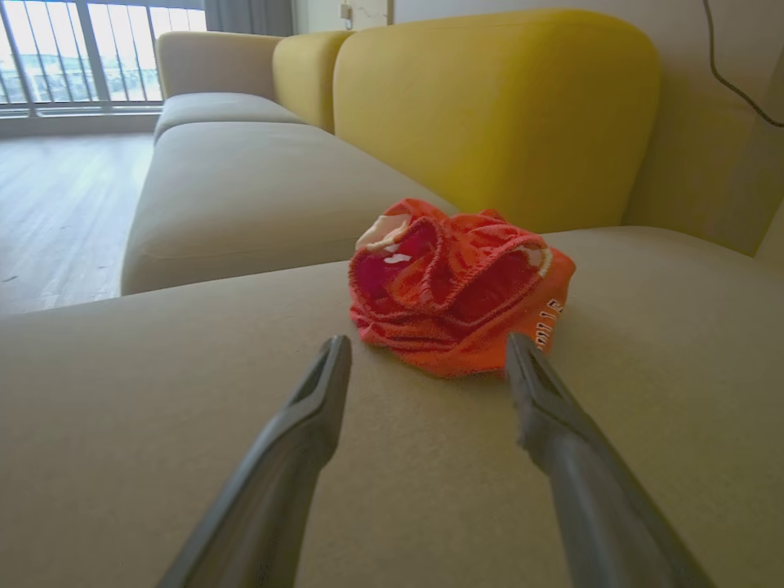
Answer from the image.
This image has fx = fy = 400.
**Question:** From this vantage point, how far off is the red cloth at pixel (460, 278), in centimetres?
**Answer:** 26.5 centimetres, roughly.

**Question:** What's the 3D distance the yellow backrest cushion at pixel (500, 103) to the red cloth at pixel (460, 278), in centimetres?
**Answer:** About 53.9 centimetres apart.

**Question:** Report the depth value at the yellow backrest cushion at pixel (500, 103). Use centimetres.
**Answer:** I'd estimate 69.2 centimetres.

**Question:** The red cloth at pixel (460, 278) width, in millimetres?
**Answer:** I'd say 148 millimetres.

